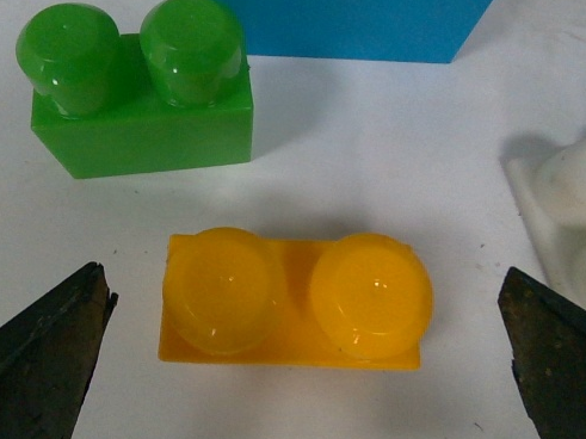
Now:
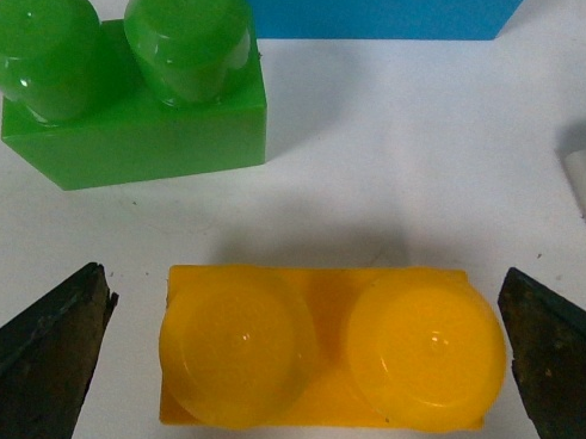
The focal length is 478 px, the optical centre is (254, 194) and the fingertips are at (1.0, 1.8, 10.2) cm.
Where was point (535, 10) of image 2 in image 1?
[486, 40]
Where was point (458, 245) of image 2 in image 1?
[413, 234]
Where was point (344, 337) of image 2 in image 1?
[309, 289]
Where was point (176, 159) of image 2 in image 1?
[175, 153]
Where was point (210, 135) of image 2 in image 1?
[205, 132]
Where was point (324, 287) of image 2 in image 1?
[296, 259]
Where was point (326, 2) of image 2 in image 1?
[306, 26]
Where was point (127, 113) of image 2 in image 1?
[136, 111]
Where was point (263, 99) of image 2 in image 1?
[250, 103]
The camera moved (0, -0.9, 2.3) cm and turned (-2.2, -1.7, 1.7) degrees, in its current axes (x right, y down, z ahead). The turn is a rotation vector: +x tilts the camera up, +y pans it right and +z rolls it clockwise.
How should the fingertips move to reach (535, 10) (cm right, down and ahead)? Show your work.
Same point in image 1: (486, 40)
Lens distortion: small
Without the rotation = (486, 40) rotated by (2.2, 1.7, -1.7) degrees = (502, 10)
Shift in x = 502 - 535 = -33 px
Pixels from centre = 502 - 254 = 248 px
Depth = (focal length × move right - pixels from centre × move ahead) / shift = (478 × 0 - 248 × 2.3) / (-33) = (0 - 570.4) / (-33) = -570.4 / (-33) = 17.3 cm
Right of the camera ≈ 10.3 cm
Down from the camera ≈ -6.8 cm
Offset = (right, down, depth) - fingertips = (10.3, -6.8, 17.3) - (1.0, 1.8, 10.2) = (9.3, -8.6, 7.1) cm
Between the fingers? no
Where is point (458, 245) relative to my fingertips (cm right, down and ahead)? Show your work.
Same point in image 1: (413, 234)
Lens distortion: small
Without the rotation = (413, 234) rotated by (2.2, 1.7, -1.7) degrees = (429, 211)
Shift in y = 211 - 245 = -34 px
Pixels from centre = 211 - 194 = 17 px
Depth = (focal length × move down - pixels from centre × move ahead) / shift = (478 × (-0.9) - 17 × 2.3) / (-34) = (-430.2 - 39.1) / (-34) = -469.3 / (-34) = 13.8 cm
Right of the camera = (x - centre x) × depth / focal length = (458 - 254) × 13.8 / 478 = 5.9 cm
Down from the camera = (y - centre y) × depth / focal length = (245 - 194) × 13.8 / 478 = 1.5 cm
Offset = (right, down, depth) - fingertips = (5.9, 1.5, 13.8) - (1.0, 1.8, 10.2) = (4.9, -0.3, 3.6) cm
Between the fingers? no
